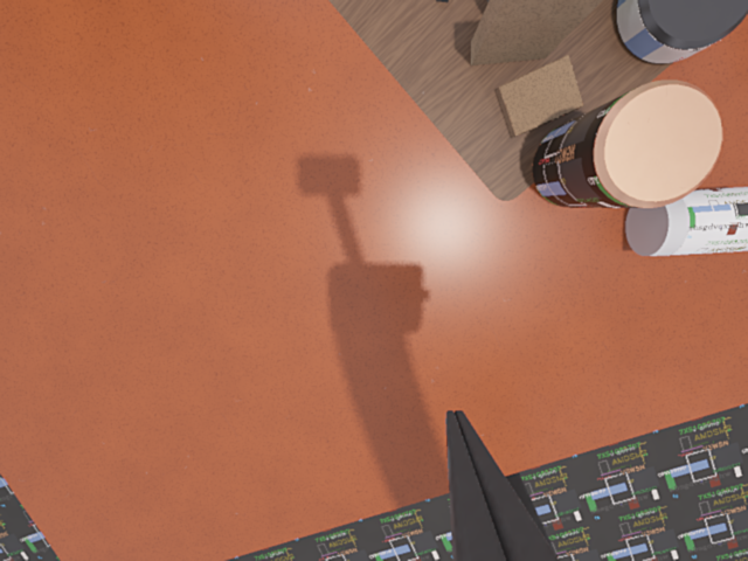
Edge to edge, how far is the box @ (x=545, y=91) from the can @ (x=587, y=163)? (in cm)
0.7 centimeters

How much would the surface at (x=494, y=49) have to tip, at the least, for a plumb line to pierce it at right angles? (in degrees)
90 deg

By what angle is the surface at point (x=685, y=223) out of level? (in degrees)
4 deg

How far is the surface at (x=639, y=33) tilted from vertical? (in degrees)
0 deg

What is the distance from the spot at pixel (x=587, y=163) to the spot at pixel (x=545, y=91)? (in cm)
11.0 centimeters

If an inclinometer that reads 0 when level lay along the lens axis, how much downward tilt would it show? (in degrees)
78 deg

